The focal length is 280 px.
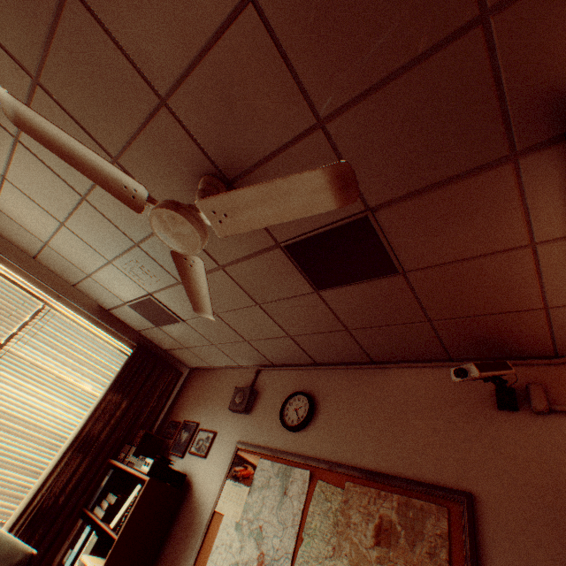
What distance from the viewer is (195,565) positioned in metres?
2.54

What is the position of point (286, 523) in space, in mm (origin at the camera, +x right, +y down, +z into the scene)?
(26, 1982, 2336)

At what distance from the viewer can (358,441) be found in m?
2.45

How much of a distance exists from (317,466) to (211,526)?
1228 mm

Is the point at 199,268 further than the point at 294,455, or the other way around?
the point at 294,455

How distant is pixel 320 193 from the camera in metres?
1.18

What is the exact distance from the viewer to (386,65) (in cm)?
113

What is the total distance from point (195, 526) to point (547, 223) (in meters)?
3.76

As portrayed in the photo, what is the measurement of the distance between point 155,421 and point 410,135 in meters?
4.69

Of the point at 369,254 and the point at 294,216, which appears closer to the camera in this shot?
the point at 294,216

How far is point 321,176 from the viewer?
112 cm

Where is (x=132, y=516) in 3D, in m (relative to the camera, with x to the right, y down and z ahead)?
(-1.44, 2.24, 2.71)

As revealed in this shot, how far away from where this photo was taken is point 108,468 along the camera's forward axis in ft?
11.5

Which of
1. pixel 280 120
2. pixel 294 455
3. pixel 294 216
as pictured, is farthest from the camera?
pixel 294 455

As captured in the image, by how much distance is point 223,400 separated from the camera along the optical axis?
12.7 feet

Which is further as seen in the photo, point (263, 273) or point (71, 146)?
point (263, 273)

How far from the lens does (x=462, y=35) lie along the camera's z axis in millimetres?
1008

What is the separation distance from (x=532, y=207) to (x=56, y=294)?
4844 mm

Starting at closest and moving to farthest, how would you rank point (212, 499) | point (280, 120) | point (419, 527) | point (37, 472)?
point (280, 120)
point (419, 527)
point (212, 499)
point (37, 472)

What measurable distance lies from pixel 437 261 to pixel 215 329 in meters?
2.57

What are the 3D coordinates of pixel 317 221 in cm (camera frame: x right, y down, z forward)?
(22, -39, 180)

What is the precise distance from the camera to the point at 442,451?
80.7 inches

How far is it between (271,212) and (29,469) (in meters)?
4.35
